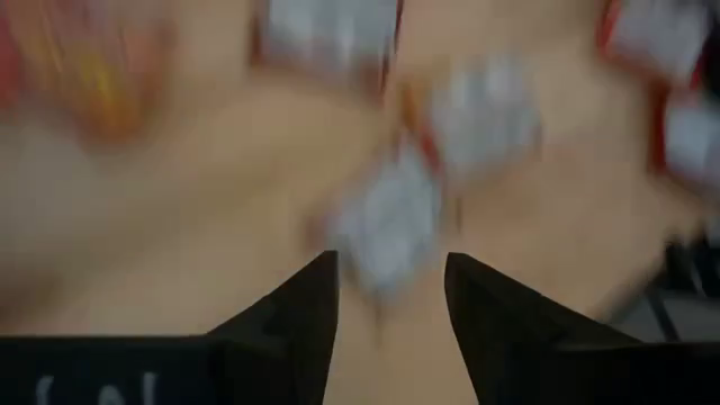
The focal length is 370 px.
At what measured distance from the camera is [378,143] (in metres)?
0.370

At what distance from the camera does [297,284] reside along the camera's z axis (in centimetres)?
8.1

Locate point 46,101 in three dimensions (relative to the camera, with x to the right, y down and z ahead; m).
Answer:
(-0.231, -0.076, 0.263)

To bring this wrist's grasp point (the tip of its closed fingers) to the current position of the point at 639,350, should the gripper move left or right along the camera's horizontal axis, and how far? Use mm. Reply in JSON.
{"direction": "right", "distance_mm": 22}

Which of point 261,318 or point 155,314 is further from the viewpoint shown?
point 155,314

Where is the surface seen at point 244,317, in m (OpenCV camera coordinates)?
(-0.021, 0.020, 0.065)

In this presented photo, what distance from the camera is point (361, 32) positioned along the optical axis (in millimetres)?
347

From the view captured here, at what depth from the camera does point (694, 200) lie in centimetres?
51.7

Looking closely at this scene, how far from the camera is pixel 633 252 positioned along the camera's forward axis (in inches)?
18.64

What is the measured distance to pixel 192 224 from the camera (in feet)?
1.016

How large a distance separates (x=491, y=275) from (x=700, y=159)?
0.576 meters

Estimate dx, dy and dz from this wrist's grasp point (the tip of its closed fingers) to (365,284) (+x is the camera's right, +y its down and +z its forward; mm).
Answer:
(-8, 49, 208)

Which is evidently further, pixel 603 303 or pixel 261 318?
pixel 603 303

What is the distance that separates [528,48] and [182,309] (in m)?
0.473

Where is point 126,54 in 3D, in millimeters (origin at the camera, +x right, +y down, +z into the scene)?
(-180, -116, 274)

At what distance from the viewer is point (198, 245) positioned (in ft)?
1.017

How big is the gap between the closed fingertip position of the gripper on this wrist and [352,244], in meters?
0.203

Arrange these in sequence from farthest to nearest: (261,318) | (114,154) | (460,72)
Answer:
(460,72) → (114,154) → (261,318)

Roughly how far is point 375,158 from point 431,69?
123mm

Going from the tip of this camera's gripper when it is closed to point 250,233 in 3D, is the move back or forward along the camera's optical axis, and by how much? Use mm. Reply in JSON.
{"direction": "forward", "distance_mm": 215}

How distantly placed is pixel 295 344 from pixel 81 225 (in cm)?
30.8

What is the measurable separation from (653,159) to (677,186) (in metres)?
0.053

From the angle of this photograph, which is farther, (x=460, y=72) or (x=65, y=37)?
(x=460, y=72)

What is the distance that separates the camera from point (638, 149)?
491 millimetres

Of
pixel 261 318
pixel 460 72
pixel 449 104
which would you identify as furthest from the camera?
pixel 460 72

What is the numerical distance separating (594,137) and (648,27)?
0.158 m

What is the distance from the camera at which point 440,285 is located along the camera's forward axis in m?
0.381
